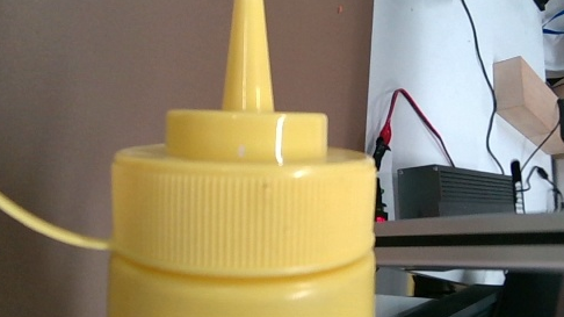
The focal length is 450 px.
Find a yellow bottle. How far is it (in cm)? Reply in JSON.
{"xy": [240, 296], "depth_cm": 7.8}
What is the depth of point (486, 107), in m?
0.781
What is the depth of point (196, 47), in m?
0.358
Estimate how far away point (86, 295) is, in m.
0.275
